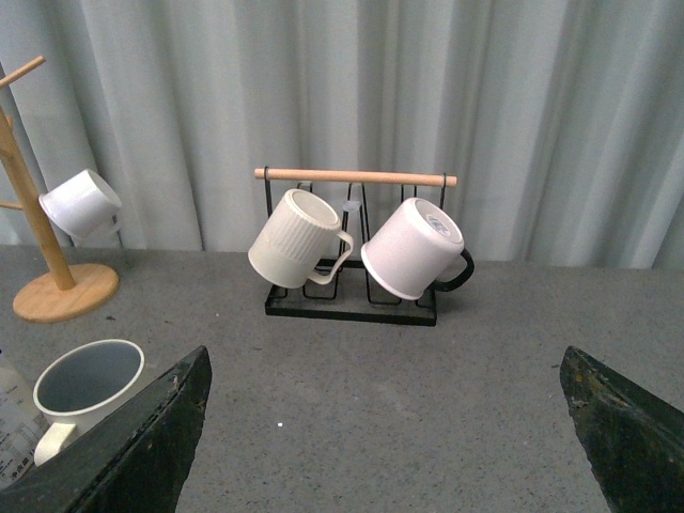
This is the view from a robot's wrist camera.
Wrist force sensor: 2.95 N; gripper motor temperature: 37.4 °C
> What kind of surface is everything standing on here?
Everything is standing on a flat, dark grey surface with a few pale specks.
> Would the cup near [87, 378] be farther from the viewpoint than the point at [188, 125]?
No
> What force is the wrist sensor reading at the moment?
The wrist force sensor is reading 2.95 N.
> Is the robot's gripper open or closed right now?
The gripper is open, with its two dark fingers spread wide apart.
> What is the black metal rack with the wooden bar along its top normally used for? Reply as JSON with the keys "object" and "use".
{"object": "black metal rack with a wooden bar", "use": "holding or drying cups and mugs"}
